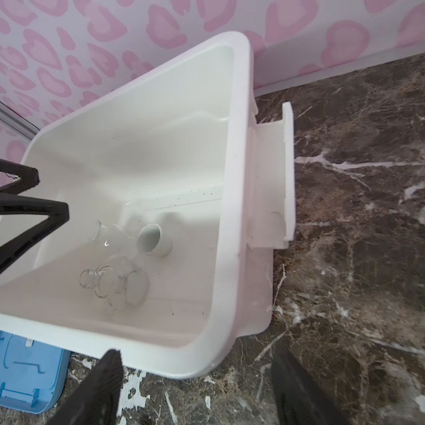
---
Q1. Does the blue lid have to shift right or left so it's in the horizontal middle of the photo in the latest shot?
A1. right

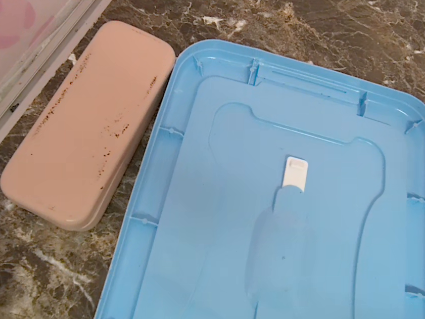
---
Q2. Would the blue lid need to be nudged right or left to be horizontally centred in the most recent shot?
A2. left

